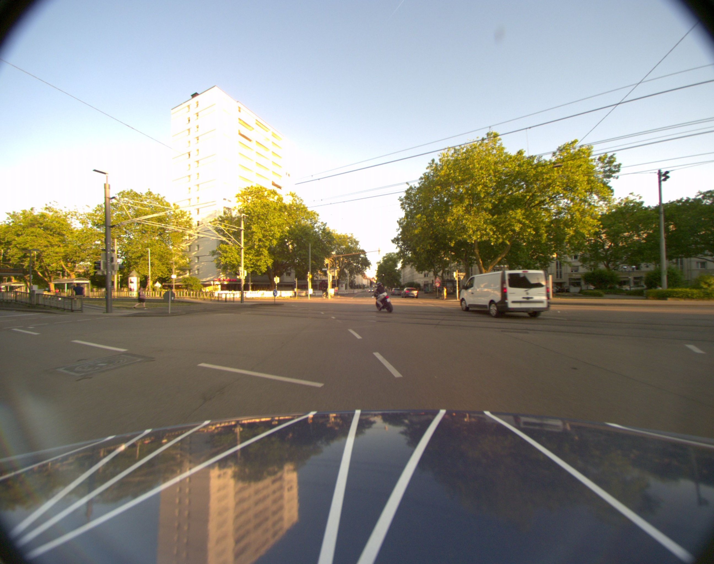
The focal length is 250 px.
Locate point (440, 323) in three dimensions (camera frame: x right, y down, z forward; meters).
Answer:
(3.32, 1.55, 10.11)

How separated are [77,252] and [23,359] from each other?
67.1 m

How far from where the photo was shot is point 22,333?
9.92 meters

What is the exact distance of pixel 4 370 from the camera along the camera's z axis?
5568 millimetres

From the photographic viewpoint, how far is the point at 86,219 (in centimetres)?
5505

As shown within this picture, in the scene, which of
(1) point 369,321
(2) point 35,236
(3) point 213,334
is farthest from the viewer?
(2) point 35,236

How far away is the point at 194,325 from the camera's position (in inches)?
429

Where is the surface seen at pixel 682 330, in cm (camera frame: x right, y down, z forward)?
(1014, 143, 784)

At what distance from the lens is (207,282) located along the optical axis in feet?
174

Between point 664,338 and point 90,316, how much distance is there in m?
25.4

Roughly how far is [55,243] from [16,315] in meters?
48.6

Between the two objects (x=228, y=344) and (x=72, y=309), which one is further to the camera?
(x=72, y=309)

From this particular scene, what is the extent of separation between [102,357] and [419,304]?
1808 cm

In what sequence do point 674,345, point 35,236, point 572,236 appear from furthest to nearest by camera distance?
point 35,236 → point 572,236 → point 674,345

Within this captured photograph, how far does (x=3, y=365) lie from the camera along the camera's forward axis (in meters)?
5.91

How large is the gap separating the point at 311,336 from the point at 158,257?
5928 centimetres

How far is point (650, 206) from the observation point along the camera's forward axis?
140 feet

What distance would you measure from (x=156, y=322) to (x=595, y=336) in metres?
17.2

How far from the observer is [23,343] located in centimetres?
813

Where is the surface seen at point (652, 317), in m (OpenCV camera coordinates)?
(12.97, 1.45, 11.04)

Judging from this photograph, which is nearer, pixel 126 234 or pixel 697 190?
pixel 697 190

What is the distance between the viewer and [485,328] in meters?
8.74

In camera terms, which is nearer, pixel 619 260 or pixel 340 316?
pixel 340 316
